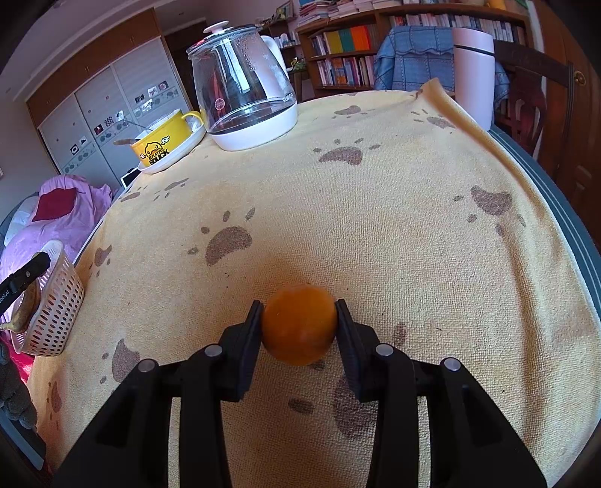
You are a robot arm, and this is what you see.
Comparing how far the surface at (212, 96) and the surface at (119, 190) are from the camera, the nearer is the surface at (212, 96).
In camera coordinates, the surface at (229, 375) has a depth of 0.067 m.
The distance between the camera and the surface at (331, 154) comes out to 0.233 m.
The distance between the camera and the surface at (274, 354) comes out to 0.101 m.
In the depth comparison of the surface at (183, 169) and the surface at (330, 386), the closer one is the surface at (330, 386).
